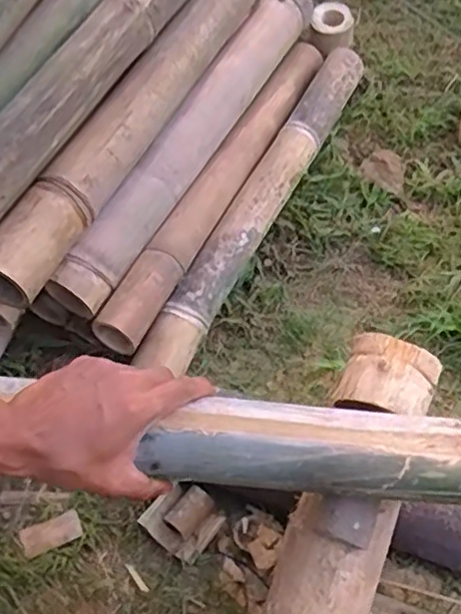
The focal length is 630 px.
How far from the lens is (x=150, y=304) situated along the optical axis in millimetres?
748

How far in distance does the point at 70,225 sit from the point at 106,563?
36.3cm

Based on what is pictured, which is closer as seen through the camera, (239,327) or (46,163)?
(46,163)

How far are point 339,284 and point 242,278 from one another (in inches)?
5.18

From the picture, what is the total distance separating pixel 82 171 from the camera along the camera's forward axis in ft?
2.307

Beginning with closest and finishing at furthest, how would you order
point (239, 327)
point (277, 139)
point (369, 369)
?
point (369, 369), point (239, 327), point (277, 139)

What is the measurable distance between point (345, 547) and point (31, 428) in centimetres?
27.7

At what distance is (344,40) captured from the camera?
3.501 feet

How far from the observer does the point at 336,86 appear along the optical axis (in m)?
0.959

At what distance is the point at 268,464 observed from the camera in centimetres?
48.1

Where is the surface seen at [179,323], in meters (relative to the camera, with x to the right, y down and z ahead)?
(-0.062, 0.020, 0.765)

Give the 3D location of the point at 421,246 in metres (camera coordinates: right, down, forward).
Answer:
(0.264, -0.083, 0.877)

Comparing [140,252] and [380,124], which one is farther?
[380,124]

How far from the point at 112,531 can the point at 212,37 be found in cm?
64.5

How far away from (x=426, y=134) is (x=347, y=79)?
14.9cm

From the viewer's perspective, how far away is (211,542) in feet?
2.200

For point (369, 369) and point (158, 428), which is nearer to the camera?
point (158, 428)

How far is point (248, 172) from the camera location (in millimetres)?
891

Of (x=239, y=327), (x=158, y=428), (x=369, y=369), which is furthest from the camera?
(x=239, y=327)

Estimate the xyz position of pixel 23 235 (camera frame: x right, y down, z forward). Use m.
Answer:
(-0.210, -0.072, 0.655)

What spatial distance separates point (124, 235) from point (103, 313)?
0.097 m

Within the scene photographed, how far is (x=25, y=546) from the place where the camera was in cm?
66.6

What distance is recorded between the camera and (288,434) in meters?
0.491
